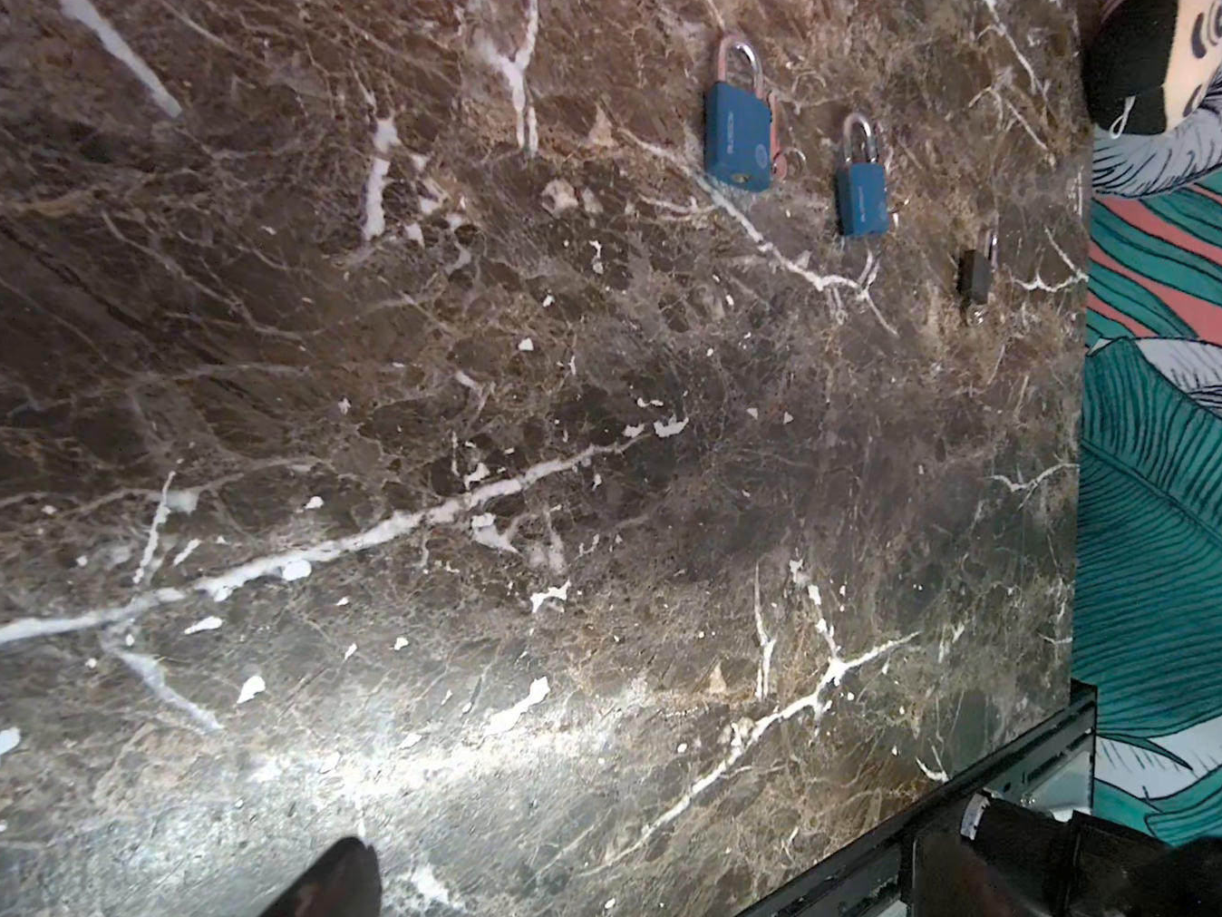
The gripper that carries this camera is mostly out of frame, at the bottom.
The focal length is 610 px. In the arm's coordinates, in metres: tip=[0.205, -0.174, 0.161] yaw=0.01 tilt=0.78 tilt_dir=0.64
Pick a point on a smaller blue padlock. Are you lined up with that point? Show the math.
Smaller blue padlock: pixel (860, 182)
Where the gripper would land if lowered vertically: (365, 668)
Offset right in the picture ≈ 0.263 m
Offset up in the picture ≈ 0.221 m
Picture right, in the arm's axes = (cos(yaw), sin(yaw)) = (cos(0.01), sin(0.01)) = (1.000, 0.010)
Picture up, in the arm's axes = (-sin(yaw), cos(yaw)) = (-0.010, 1.000)
Move = offset right × picture right + offset up × picture up = 0.263 × (1.000, 0.010) + 0.221 × (-0.010, 1.000) = (0.261, 0.224) m
New position = tip + move = (0.205, -0.174) + (0.261, 0.224) = (0.466, 0.050) m
Length of the move = √(0.261² + 0.224²) = 0.344 m
Lined up (within 0.02 m)? 0.344 ≥ 0.02, so no
